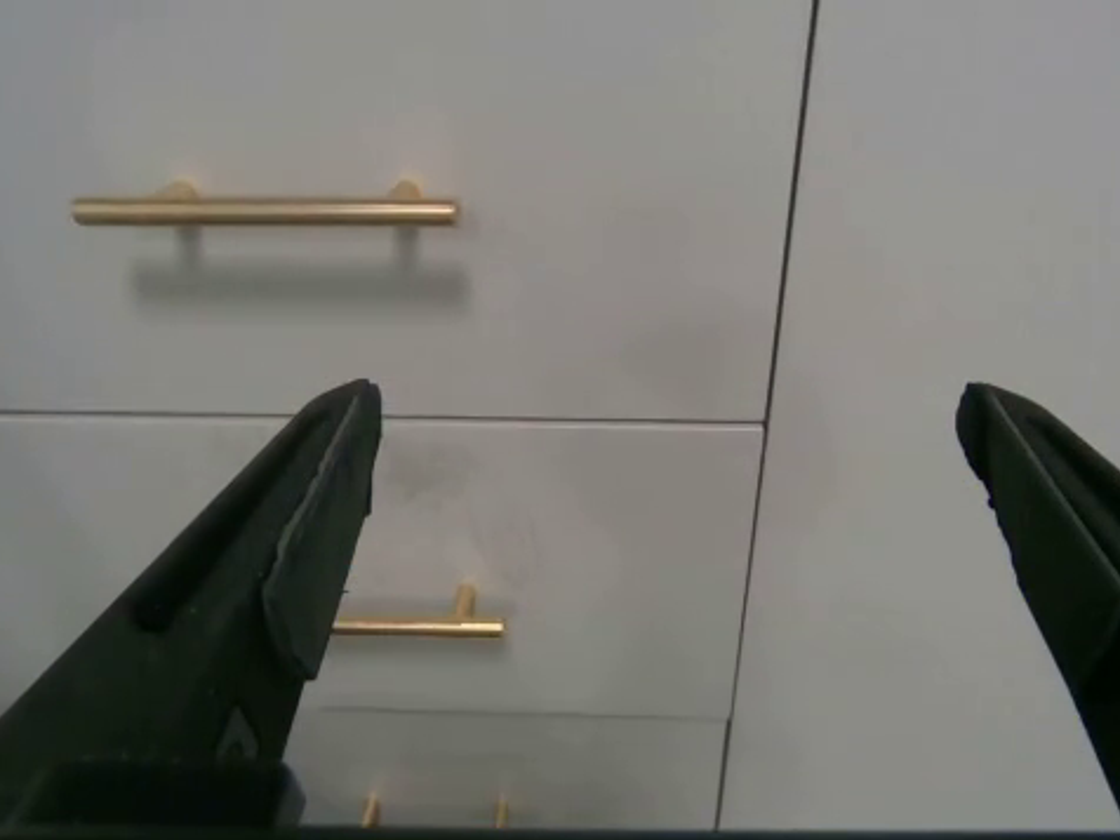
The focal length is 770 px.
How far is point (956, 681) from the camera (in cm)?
50.3
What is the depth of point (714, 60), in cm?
28.6
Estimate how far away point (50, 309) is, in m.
0.337
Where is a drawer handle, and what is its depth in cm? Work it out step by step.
Position in the image: (175, 208)
Edges: (74, 203), (457, 203)
Size in the image = 457 - 74 = 383 px
True size ≈ 14.6 cm
Distance = focal length * true size / size in the image = 770 * 14.6 / 383 = 29.4 cm
